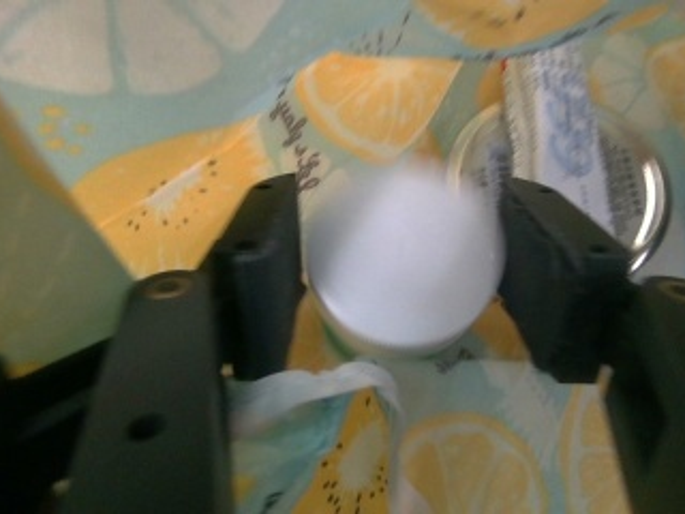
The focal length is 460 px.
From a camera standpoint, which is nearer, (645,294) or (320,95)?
(645,294)

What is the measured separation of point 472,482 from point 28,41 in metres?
0.221

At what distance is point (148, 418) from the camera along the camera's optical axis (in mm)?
54

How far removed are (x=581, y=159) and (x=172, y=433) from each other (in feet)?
0.412

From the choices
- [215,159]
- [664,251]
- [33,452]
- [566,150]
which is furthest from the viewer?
[215,159]

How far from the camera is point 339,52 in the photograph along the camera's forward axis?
0.189 meters

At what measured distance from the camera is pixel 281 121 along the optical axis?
0.184 m

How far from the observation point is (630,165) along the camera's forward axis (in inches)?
5.56

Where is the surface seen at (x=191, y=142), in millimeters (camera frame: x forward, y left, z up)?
(184, 59, 45)

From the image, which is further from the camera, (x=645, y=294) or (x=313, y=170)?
(x=313, y=170)

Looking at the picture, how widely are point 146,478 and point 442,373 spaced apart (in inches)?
4.37

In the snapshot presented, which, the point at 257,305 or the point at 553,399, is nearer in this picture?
the point at 257,305

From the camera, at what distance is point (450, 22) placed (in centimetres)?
18.5

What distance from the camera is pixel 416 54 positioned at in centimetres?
18.4

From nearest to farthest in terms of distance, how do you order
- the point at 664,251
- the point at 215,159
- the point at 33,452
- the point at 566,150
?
1. the point at 33,452
2. the point at 566,150
3. the point at 664,251
4. the point at 215,159

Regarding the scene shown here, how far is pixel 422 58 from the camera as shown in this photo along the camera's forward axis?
0.599 feet

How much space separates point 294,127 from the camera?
0.182 meters

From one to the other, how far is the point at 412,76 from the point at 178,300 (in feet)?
0.471

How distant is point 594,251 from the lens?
0.075 meters

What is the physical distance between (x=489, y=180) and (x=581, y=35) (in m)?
0.088

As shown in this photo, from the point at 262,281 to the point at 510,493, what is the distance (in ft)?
0.339

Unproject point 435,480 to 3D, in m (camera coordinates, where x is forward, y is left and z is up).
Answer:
(0.132, -0.027, -0.065)

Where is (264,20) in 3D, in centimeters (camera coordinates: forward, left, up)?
(19.2, 3.2, 9.8)
